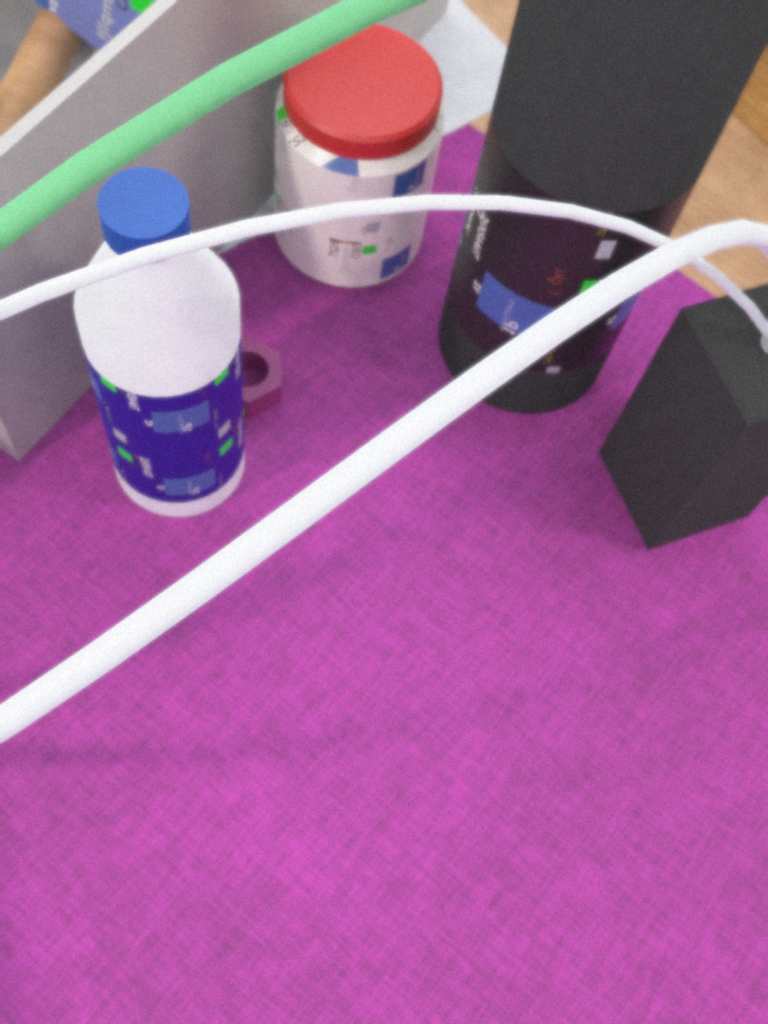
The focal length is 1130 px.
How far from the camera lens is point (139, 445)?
0.468 m

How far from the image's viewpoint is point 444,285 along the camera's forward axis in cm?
59.9

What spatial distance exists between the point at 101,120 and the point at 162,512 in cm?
17.7

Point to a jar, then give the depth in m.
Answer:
(357, 151), 0.499 m

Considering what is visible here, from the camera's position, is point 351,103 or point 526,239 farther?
point 351,103

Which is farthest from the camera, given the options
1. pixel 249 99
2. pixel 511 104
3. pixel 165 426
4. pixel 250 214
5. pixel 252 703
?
pixel 250 214

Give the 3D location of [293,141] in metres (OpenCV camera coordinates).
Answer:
(-0.041, -0.168, 0.512)

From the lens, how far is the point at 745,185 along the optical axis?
4.987 feet

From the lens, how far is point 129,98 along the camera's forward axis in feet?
1.448

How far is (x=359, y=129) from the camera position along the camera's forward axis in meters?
0.494

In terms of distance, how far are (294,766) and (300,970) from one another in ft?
0.267

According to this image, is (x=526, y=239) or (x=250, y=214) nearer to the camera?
(x=526, y=239)

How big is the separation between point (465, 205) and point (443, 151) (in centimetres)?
35.2

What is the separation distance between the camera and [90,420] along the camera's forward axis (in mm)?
545

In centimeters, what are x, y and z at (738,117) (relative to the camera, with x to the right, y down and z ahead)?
(49.3, -54.8, 156.6)

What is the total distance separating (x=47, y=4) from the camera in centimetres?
57.8

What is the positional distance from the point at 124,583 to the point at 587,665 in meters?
0.215

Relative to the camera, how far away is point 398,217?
543 mm
